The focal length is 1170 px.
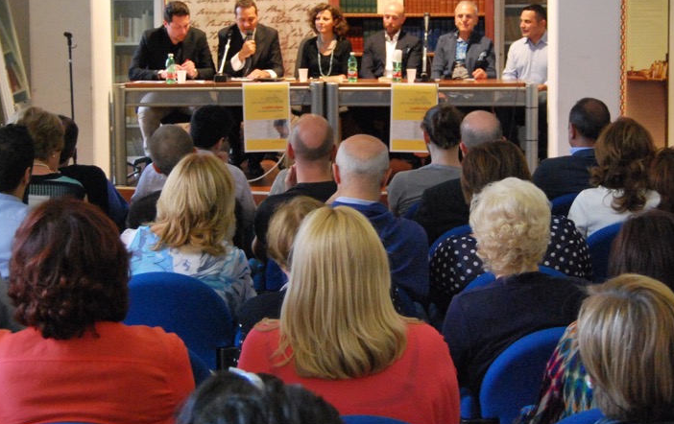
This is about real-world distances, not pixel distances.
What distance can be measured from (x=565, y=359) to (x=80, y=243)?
3.33 ft

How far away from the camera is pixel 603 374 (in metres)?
1.94

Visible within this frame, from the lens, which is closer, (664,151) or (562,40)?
(664,151)

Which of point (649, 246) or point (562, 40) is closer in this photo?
point (649, 246)

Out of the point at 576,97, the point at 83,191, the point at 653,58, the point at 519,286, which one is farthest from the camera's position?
the point at 653,58

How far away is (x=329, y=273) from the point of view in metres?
2.38

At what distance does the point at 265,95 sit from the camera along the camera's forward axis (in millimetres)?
7828

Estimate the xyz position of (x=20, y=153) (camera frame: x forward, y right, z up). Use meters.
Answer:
(3.68, -0.99, 0.19)

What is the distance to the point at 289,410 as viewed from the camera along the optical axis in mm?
1278

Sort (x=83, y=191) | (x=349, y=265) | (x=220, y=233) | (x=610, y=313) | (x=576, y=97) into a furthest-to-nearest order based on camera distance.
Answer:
(x=576, y=97) > (x=83, y=191) > (x=220, y=233) > (x=349, y=265) > (x=610, y=313)

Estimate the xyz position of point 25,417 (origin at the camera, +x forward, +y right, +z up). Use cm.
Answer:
(229, -60, -40)

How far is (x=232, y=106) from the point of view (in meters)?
8.10

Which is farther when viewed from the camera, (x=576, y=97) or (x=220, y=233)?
(x=576, y=97)

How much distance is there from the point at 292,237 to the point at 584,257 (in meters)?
0.99

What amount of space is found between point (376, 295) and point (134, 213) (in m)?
2.14

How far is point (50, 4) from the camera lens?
8.52 m

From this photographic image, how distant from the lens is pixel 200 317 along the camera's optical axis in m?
3.34

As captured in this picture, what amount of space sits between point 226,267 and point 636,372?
6.11 feet

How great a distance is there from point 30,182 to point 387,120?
4723mm

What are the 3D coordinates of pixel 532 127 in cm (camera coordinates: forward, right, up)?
(801, 135, 59)

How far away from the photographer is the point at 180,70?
8213mm

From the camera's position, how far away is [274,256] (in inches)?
135

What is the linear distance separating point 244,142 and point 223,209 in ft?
14.6
